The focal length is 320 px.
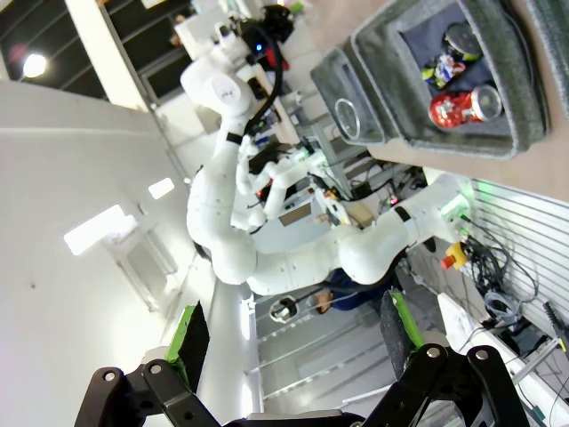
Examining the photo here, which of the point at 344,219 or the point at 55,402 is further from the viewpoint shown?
the point at 344,219

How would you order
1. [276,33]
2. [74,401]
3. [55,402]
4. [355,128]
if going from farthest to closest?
[74,401]
[55,402]
[355,128]
[276,33]

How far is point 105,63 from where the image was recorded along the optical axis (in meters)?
4.961

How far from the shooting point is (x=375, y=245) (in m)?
0.781

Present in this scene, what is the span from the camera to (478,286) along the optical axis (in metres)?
0.870

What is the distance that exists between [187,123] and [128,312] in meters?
4.186

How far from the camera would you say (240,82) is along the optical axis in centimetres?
71.2

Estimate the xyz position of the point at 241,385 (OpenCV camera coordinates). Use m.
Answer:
(-0.448, 1.767, 3.174)

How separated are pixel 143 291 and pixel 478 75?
8.933ft

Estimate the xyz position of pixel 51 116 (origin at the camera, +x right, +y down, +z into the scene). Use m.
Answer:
(-2.234, -1.003, 2.451)

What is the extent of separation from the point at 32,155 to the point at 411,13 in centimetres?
272.2

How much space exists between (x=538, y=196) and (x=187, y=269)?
373.9 centimetres

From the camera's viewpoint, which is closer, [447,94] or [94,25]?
[447,94]

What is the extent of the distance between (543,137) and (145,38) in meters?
6.577

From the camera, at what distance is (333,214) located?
2629 mm

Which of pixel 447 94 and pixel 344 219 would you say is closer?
pixel 447 94

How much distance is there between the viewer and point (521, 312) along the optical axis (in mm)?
714

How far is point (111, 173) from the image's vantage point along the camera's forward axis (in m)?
3.206

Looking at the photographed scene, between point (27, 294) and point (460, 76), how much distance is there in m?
2.132

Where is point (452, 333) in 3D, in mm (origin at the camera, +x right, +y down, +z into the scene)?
(618, 409, 1030)

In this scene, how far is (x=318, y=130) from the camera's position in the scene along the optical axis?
2.158 meters

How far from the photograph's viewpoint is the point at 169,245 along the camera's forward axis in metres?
3.671

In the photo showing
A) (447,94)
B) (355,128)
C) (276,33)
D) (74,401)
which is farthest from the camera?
(74,401)
